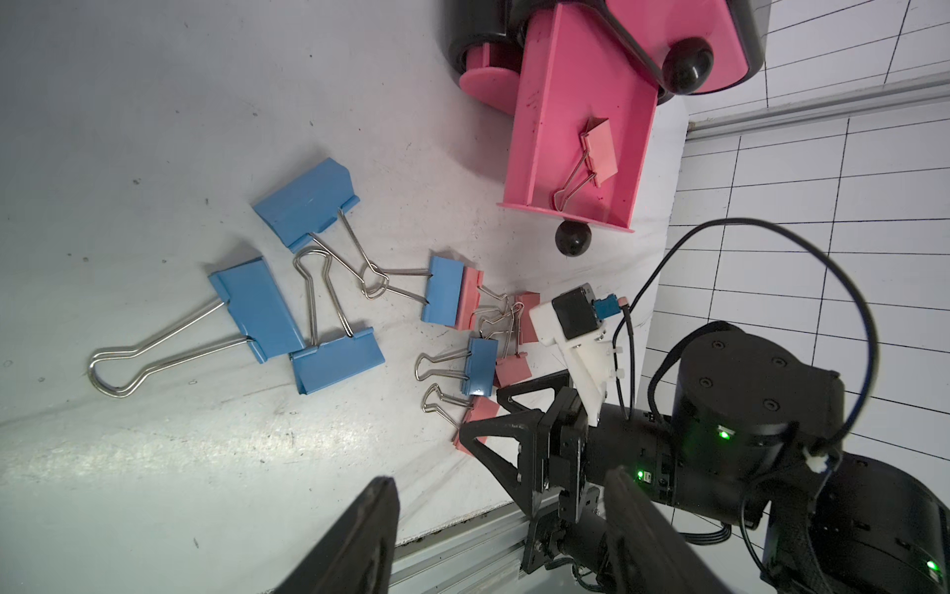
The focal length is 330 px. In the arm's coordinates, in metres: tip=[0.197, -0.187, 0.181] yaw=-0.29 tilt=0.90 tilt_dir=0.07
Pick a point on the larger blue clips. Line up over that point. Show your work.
Larger blue clips: at (258, 313)
Spot straight below the gripper: (284, 354)
Error right in the image ≈ -0.012 m
Error up in the image ≈ 0.027 m
Image right, in the arm's axes = (cos(yaw), sin(yaw)) = (cos(-0.29), sin(-0.29)) = (0.958, -0.286)
Image up, in the arm's axes = (-sin(yaw), cos(yaw)) = (0.286, 0.958)
Move = error right * image right + error up * image up = -0.012 * (0.958, -0.286) + 0.027 * (0.286, 0.958) = (-0.004, 0.029) m
Goal = tip + move = (0.197, -0.187) + (-0.004, 0.029) = (0.193, -0.158) m
Length of the move = sqrt((-0.004)^2 + 0.029^2) = 0.029 m
Lined up before the move (within 0.02 m)? 0.029 >= 0.02, so no
